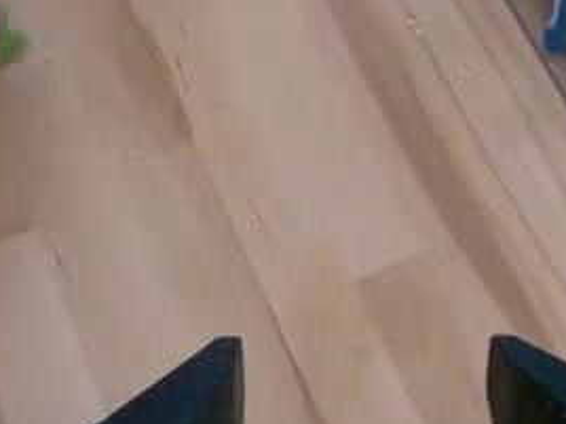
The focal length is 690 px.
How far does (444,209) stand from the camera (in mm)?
390

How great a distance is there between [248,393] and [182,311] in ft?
0.169

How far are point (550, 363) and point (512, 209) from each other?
32.5 centimetres

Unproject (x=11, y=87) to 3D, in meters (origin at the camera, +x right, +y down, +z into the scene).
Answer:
(-0.140, -0.064, 0.361)

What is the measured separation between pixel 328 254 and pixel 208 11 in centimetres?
15.9

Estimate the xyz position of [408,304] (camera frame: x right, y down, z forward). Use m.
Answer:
(0.068, 0.050, 0.364)

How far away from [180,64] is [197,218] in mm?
92

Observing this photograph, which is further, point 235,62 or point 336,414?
point 235,62

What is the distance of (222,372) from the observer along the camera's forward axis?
0.088m

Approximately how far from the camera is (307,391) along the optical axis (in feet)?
1.097

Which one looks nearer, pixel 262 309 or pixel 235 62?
pixel 262 309

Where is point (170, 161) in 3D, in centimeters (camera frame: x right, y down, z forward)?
(-5.9, -2.6, 36.5)

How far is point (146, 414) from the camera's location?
7.6cm

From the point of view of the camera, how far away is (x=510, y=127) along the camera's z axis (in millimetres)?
422

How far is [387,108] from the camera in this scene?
407mm

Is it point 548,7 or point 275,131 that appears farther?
point 548,7

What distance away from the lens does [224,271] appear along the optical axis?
0.349m

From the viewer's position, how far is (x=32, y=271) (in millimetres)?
329

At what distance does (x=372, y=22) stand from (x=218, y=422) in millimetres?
379

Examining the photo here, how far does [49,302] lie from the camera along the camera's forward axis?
325 millimetres

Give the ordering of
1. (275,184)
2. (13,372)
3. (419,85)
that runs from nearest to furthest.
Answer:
(13,372) → (275,184) → (419,85)

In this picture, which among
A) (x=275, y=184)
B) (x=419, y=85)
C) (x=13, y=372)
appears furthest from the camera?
(x=419, y=85)

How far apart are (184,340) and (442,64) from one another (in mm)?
235
